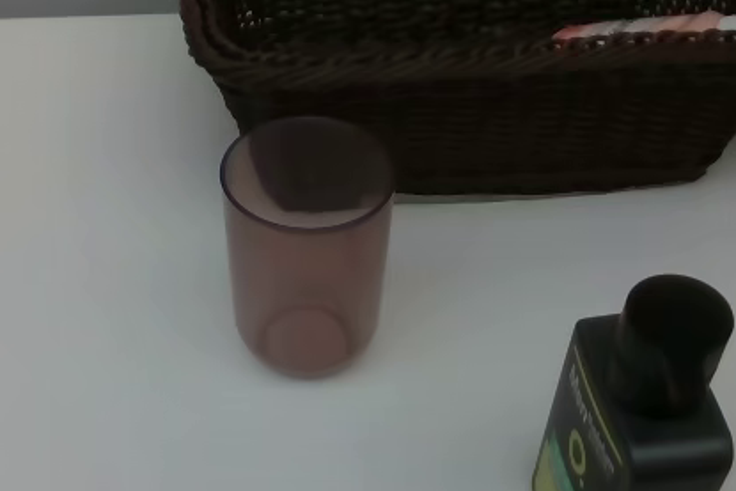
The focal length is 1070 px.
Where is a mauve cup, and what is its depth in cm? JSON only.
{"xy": [307, 249], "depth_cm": 40.4}
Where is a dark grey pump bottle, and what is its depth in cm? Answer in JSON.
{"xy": [634, 451], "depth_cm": 33.2}
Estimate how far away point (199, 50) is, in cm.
46.3
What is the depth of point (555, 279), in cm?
51.8
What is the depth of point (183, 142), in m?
0.571
